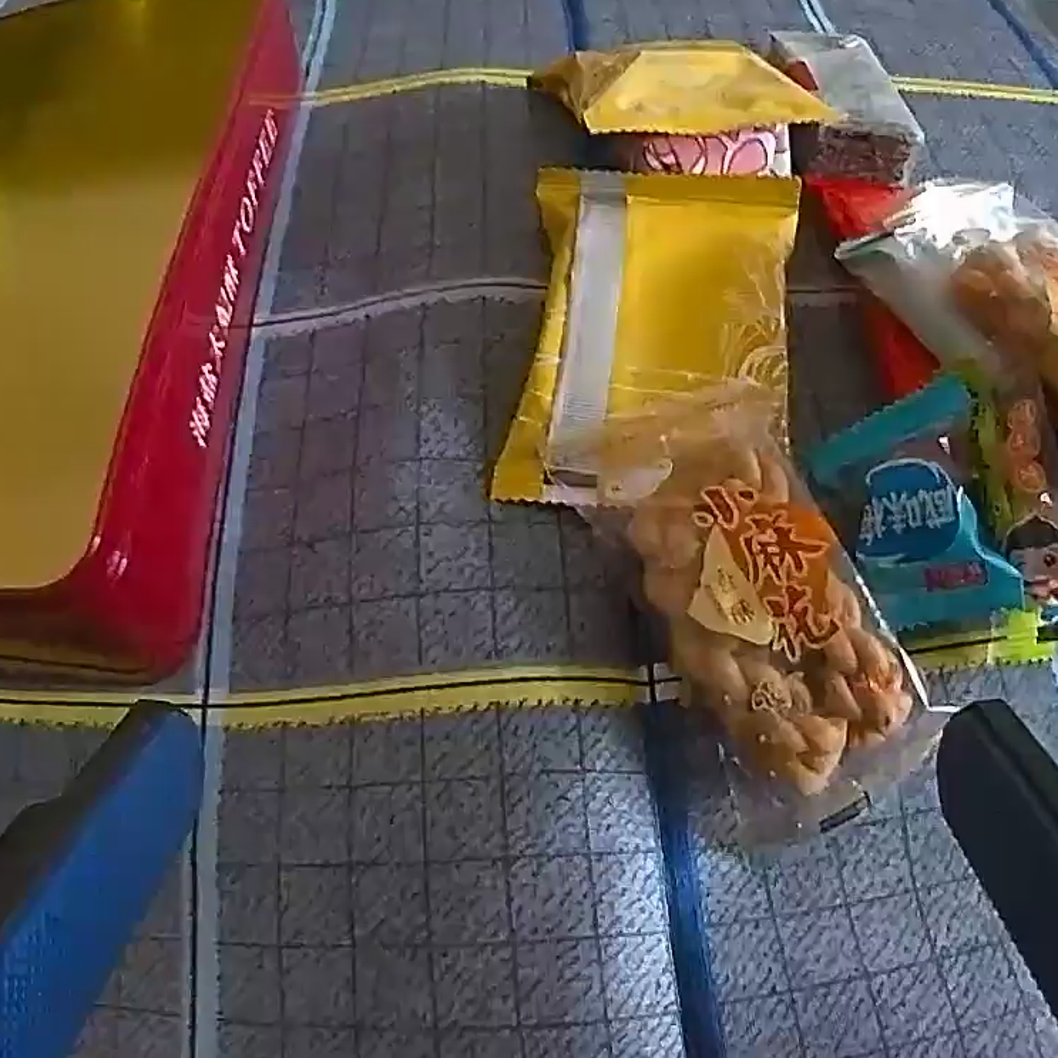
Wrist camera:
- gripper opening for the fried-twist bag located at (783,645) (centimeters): 4.2
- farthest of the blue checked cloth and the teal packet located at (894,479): teal packet
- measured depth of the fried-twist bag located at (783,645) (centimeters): 17.0
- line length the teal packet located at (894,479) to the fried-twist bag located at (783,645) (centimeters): 4.6
